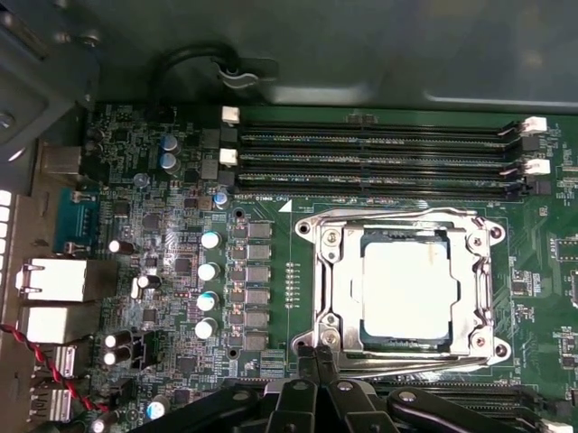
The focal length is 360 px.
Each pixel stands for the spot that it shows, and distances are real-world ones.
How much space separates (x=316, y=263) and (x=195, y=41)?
0.354 ft

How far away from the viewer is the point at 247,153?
6.98 inches

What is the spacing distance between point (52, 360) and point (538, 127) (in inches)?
9.46

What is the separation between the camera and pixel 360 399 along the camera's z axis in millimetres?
100

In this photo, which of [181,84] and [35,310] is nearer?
[35,310]

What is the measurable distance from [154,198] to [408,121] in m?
0.134

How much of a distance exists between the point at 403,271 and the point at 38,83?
0.159 meters

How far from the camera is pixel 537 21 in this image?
12.2 centimetres

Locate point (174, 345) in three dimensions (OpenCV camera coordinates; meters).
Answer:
(-0.054, 0.059, 0.168)

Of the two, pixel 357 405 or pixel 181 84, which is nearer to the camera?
pixel 357 405

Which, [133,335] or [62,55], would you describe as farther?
[133,335]

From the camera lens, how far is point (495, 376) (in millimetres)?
166

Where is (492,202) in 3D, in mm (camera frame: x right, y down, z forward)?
(102, -9, 177)

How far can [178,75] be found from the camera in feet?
0.523

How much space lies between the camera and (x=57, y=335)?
142mm

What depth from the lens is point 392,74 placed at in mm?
157

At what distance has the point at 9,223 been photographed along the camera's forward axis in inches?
5.41

